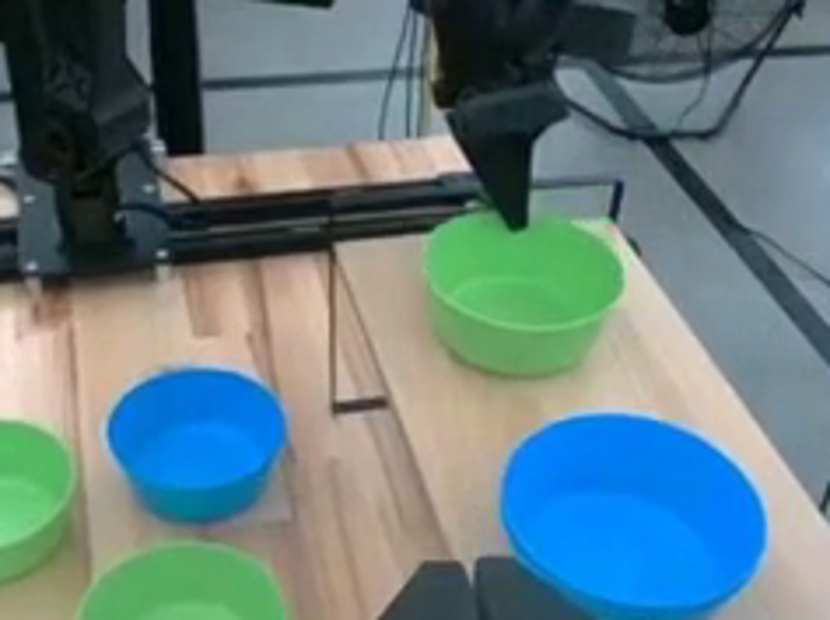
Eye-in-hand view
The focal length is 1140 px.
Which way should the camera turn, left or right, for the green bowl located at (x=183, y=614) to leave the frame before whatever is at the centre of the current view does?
right
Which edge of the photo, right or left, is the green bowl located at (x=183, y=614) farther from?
right
